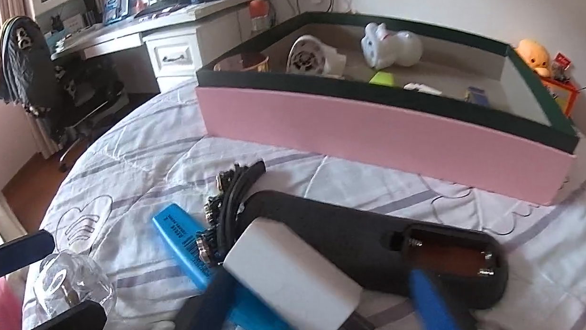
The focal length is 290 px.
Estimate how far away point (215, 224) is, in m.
0.15
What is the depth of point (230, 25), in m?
0.97
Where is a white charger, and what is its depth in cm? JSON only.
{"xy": [295, 283], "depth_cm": 9.8}
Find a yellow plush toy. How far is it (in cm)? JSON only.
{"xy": [535, 55], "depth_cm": 79.2}
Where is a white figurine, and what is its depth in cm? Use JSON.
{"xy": [390, 51], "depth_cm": 29.1}
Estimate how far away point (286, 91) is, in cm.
18.4
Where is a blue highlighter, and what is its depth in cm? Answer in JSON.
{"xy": [186, 245], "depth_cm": 13.8}
